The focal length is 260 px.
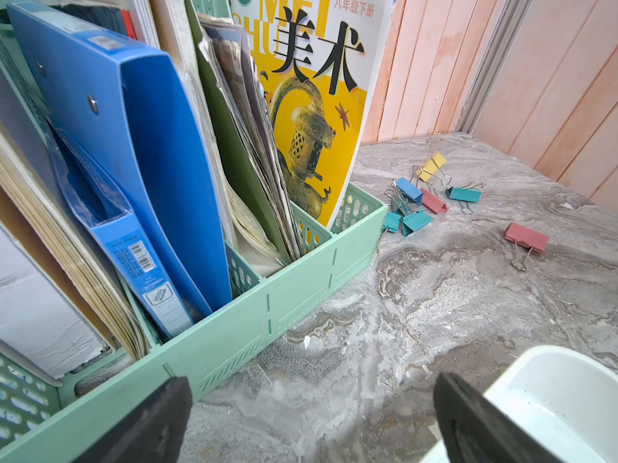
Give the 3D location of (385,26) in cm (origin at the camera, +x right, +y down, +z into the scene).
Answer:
(5.9, -14.9, 20.4)

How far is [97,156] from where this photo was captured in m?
0.151

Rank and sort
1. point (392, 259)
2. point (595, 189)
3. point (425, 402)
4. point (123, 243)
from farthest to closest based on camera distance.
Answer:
point (595, 189)
point (392, 259)
point (425, 402)
point (123, 243)

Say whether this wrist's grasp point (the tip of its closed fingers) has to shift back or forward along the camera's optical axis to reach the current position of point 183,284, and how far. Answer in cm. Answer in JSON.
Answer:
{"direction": "forward", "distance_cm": 7.8}

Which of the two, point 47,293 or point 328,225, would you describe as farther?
point 328,225

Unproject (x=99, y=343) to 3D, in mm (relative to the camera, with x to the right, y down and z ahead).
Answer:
(-181, 91, 224)

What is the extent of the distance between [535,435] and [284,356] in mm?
220

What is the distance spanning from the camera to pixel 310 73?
0.264 meters

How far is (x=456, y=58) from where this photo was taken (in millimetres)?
616

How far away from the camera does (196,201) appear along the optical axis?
0.158 meters

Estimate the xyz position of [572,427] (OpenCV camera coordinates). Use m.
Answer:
(0.222, 0.155, 0.212)

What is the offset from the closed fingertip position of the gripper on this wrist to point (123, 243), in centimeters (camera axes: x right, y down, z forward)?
(-9.5, -4.7, 3.9)

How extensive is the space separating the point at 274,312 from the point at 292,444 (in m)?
0.094

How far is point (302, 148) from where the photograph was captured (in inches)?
12.09

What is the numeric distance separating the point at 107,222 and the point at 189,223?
0.168ft

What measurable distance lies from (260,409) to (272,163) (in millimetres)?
187

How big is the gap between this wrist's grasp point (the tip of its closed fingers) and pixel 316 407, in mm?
151

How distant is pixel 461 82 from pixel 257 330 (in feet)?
2.461

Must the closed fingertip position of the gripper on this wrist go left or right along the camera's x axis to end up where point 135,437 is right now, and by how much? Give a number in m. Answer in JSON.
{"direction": "left", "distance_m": 0.045}

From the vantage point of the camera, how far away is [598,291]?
331 mm

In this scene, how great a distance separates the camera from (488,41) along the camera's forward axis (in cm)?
62.0

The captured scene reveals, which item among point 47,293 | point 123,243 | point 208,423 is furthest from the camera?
point 208,423

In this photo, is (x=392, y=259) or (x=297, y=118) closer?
(x=297, y=118)

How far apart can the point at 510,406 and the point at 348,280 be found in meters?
0.180

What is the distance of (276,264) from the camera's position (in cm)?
30.6

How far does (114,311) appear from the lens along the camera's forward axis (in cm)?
18.2
